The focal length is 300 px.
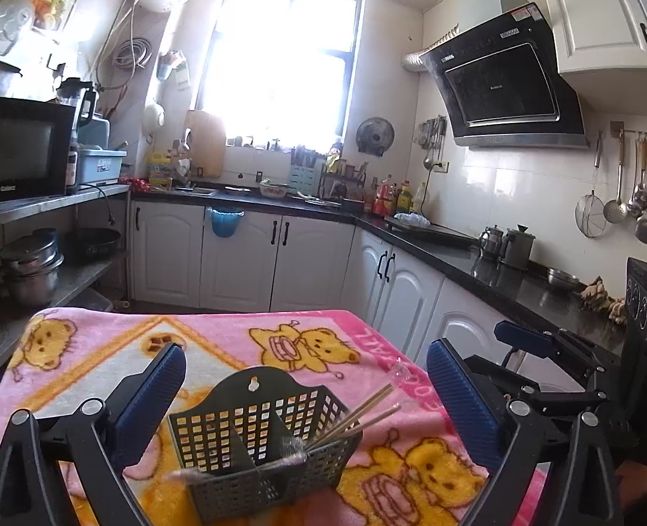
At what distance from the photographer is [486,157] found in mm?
1384

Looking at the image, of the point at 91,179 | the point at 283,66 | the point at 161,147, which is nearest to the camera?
the point at 91,179

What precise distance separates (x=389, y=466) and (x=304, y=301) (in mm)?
1423

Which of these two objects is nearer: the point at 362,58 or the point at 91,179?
the point at 91,179

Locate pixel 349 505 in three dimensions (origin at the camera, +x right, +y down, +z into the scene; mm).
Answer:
(37, 287, 264)

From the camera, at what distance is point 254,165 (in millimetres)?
1969

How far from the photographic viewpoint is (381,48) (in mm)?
1911

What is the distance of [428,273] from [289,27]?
2.171 m

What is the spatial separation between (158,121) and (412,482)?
2.058 metres

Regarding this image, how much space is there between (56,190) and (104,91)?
3.924ft

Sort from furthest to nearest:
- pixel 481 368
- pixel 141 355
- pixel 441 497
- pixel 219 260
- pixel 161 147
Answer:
pixel 161 147, pixel 219 260, pixel 141 355, pixel 441 497, pixel 481 368

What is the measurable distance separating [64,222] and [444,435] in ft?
5.921

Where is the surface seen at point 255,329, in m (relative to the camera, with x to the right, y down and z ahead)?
(-0.150, 0.146, 0.631)

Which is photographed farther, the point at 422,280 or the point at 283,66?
the point at 283,66

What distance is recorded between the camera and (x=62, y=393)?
0.282 metres

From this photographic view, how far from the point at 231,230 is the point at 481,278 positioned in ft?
3.824

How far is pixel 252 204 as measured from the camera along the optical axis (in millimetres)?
1485

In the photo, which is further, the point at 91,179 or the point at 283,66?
the point at 283,66

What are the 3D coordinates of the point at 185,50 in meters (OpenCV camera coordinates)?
(-0.961, -1.553, 1.558)

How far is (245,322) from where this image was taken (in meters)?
0.653

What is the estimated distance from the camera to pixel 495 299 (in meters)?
0.660

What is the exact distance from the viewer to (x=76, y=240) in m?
1.045

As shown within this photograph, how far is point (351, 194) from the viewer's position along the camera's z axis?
2051 millimetres
